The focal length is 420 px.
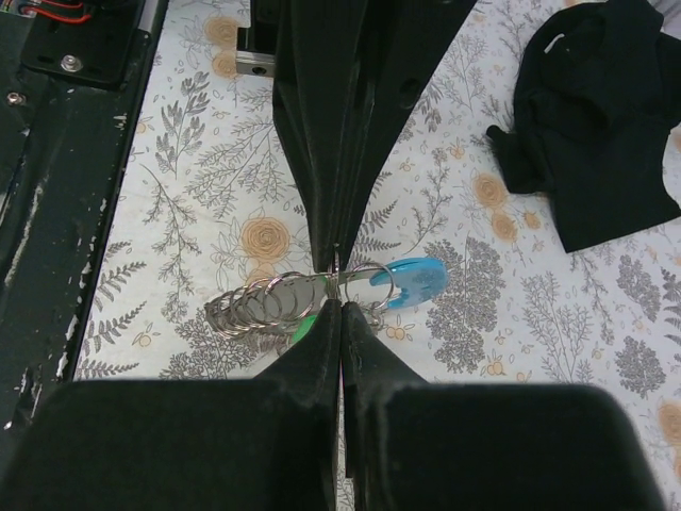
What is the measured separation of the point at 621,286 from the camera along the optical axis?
436 millimetres

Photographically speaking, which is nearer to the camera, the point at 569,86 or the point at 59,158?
the point at 59,158

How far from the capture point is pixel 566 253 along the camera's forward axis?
1.403 ft

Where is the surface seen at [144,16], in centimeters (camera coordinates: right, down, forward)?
(-18.1, -22.1, 37.2)

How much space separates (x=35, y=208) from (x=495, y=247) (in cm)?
38.2

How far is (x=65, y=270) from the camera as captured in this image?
0.931 feet

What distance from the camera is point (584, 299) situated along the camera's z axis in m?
0.415

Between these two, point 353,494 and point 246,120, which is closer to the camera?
point 353,494

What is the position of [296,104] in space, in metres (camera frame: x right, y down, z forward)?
(-0.018, -0.060, 0.160)

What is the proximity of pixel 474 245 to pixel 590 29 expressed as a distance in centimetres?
32.5

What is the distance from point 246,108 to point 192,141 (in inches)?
2.34

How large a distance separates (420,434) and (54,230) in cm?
33.5

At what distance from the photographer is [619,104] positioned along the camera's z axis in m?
0.468

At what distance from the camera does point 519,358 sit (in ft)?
1.211

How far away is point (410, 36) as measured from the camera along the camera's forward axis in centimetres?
11.8

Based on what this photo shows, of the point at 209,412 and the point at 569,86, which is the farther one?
the point at 569,86

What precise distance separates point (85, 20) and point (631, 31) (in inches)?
23.14

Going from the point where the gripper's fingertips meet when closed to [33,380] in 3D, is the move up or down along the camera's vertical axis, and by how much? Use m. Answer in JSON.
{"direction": "down", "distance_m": 0.057}

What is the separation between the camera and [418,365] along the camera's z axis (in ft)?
1.110

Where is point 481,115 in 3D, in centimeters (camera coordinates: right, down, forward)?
(15.2, -16.0, 45.9)

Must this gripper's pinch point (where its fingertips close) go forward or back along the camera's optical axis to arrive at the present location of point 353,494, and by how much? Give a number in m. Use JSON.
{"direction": "back", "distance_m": 0.076}

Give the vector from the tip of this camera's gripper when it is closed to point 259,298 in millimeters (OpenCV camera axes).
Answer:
(-34, -3, 21)

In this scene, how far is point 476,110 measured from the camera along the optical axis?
45.9cm

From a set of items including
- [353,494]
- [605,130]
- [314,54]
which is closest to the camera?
[353,494]

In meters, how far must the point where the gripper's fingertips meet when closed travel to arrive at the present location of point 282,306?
0.032

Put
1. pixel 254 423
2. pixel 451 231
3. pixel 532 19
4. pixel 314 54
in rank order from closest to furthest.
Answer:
pixel 254 423
pixel 314 54
pixel 451 231
pixel 532 19

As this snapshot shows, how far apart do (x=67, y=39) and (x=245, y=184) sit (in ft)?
0.596
